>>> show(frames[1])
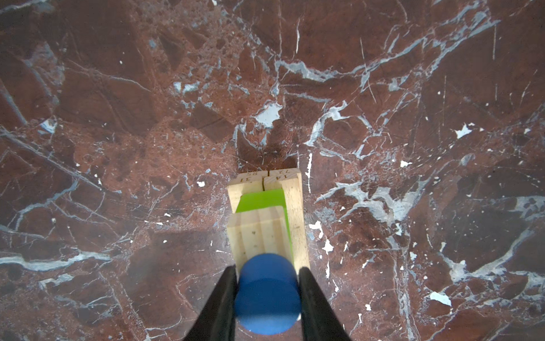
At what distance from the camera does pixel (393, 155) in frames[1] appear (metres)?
about 0.161 meters
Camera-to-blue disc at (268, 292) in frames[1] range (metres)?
about 0.083 meters
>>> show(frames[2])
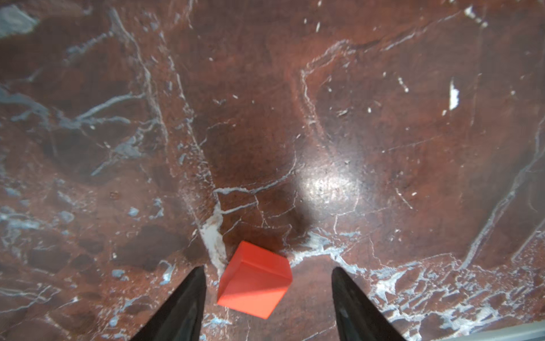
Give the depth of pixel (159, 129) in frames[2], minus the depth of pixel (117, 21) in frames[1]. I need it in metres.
-0.049 meters
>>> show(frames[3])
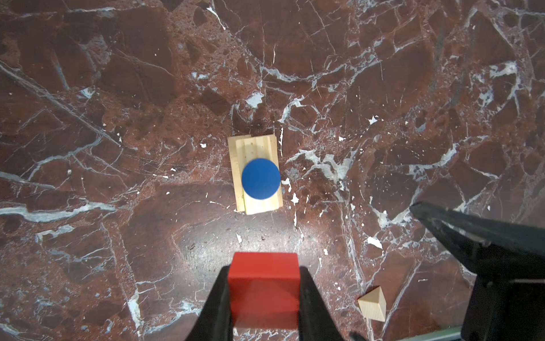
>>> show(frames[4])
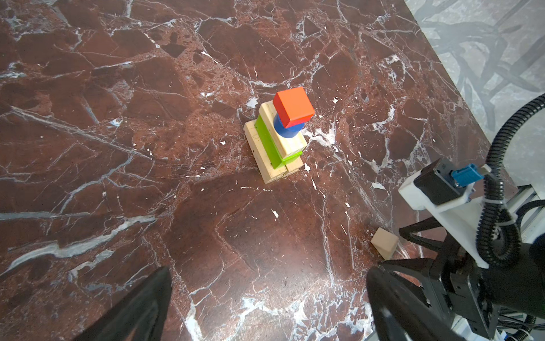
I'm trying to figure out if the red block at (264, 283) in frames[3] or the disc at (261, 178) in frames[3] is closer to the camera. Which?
the red block
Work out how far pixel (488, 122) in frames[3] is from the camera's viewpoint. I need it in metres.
about 0.292 meters
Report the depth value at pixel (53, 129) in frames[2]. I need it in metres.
about 0.079 meters
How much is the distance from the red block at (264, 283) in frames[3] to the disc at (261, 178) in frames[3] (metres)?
about 0.076 meters
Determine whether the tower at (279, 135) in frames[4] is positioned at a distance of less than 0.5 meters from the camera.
yes
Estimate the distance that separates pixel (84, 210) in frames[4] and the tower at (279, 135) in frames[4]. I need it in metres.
about 0.212 meters
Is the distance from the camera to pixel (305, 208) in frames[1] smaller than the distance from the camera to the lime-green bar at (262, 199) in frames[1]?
no
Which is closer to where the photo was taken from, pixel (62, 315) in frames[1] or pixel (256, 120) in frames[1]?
pixel (256, 120) in frames[1]
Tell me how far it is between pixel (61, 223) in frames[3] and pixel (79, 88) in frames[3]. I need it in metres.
about 0.134 meters
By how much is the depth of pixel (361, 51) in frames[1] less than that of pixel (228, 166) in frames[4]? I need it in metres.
0.113 meters
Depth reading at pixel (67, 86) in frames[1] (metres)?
about 0.143 meters
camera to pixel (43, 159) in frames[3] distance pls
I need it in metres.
about 0.195 meters
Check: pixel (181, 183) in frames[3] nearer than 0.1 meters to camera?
no
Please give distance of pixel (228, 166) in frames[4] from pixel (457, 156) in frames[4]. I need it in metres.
about 0.489 meters
